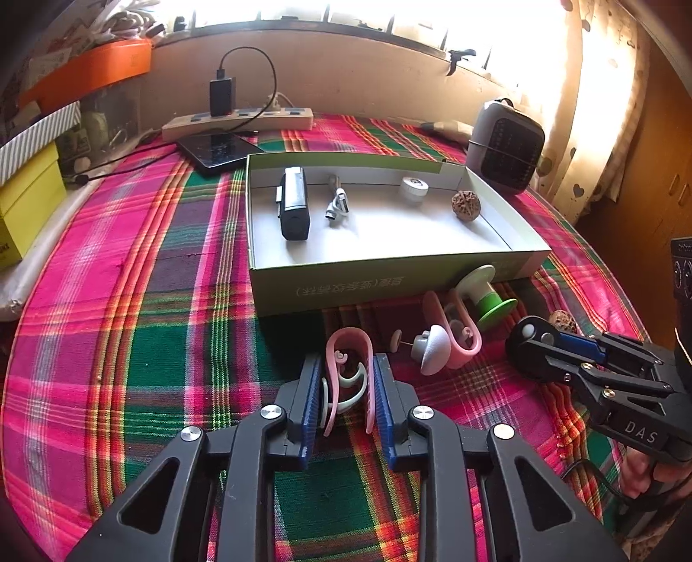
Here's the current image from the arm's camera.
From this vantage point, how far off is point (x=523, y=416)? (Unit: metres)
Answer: Around 0.121 metres.
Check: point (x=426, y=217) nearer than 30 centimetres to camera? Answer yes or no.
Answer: Yes.
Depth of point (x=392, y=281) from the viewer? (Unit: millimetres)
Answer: It's about 147 millimetres away.
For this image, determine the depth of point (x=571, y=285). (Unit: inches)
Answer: Approximately 8.7 inches.
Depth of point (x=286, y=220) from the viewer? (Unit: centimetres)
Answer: I'd estimate 16.7 centimetres.
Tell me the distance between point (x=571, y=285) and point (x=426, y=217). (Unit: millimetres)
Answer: 190 millimetres or so.
